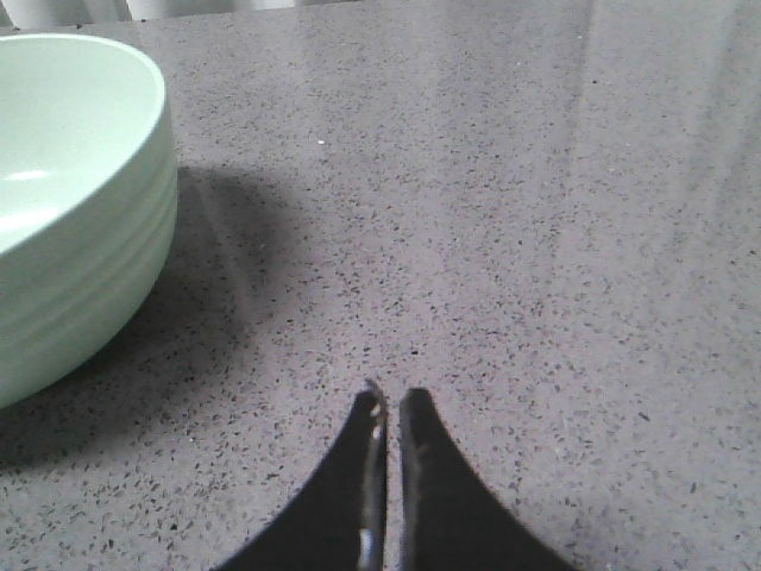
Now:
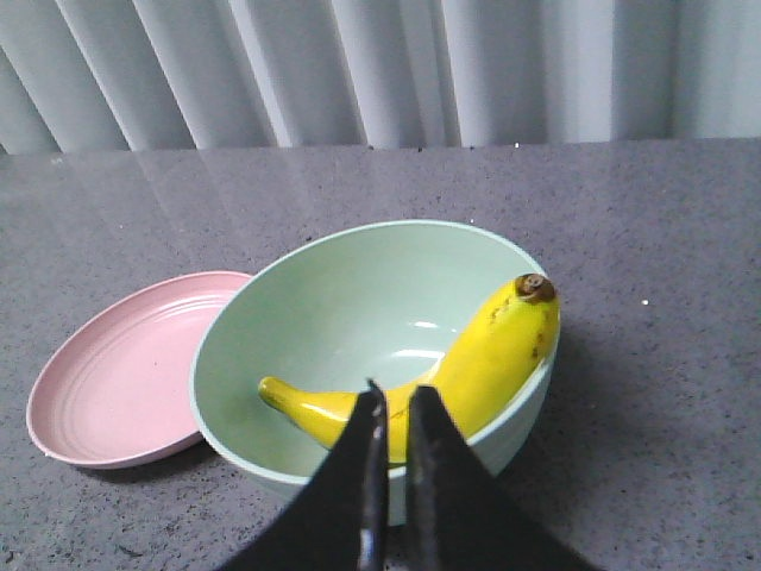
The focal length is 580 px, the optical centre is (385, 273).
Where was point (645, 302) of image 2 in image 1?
[321, 142]
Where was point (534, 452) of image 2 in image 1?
[191, 305]
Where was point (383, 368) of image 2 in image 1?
out of view
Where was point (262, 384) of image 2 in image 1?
out of view
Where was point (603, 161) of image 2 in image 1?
[286, 23]
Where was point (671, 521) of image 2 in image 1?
[337, 336]
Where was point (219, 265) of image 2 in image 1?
out of view
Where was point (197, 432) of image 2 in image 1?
out of view
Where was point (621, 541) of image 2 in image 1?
[283, 369]
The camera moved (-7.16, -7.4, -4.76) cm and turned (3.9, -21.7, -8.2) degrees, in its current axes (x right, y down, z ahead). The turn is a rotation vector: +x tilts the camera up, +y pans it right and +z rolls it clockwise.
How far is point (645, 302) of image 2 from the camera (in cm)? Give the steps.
In image 1: (321, 142)
Lens distortion: small
Corrected for the turn = (321, 142) rotated by (-3.9, 21.7, 8.2) degrees = (561, 187)
Disparity in y = 187 - 302 = -115 px
Pixels from centre = 187 - 273 = -86 px
Depth = (focal length * move down - pixels from centre * move ahead) / disparity = (580 * (-7.4) - (-86) * (-4.76)) / (-115) = (-4292 - 409.36) / (-115) = -4701.36 / (-115) = 40.9 cm
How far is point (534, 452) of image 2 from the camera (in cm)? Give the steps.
In image 1: (191, 305)
Lens distortion: small
Corrected for the turn = (191, 305) rotated by (-3.9, 21.7, 8.2) degrees = (411, 331)
Disparity in x = 411 - 534 = -123 px
Pixels from centre = 411 - 385 = 26 px
Depth = (focal length * move right - pixels from centre * move ahead) / disparity = (580 * (-7.16) - 26 * (-4.76)) / (-123) = (-4152.8 - (-123.76)) / (-123) = -4029.04 / (-123) = 32.8 cm
